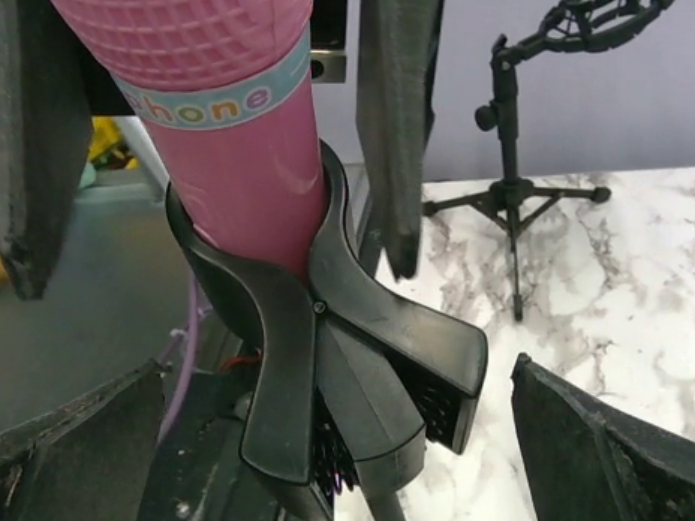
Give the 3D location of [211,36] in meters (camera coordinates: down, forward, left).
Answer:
(-0.032, 0.087, 0.020)

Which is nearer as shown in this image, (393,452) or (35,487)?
(35,487)

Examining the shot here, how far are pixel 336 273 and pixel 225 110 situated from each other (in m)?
0.04

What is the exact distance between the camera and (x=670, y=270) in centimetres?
52.5

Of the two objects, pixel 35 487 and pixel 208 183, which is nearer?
pixel 35 487

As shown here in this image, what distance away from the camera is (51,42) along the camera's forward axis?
0.13m

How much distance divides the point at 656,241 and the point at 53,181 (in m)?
0.56

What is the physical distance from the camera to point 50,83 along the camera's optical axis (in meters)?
0.13

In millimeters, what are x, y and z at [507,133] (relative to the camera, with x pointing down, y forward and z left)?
(-109, 515, -139)

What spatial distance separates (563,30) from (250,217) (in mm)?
450

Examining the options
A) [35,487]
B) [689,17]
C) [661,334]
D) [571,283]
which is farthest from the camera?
[689,17]

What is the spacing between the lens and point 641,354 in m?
0.47

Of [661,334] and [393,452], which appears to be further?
[661,334]

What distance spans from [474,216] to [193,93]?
57.5cm

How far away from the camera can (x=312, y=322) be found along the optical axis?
120 millimetres

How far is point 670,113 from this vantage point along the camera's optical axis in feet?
2.10

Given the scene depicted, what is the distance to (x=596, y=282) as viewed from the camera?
1.756 feet

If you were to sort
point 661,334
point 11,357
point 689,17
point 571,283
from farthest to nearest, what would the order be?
1. point 11,357
2. point 689,17
3. point 571,283
4. point 661,334

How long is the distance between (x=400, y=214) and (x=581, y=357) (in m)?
0.41

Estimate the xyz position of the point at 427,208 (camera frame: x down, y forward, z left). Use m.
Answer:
(-0.057, 0.659, -0.089)

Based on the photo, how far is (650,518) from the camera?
7.3 centimetres

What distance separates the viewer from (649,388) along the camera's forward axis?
44.1 centimetres
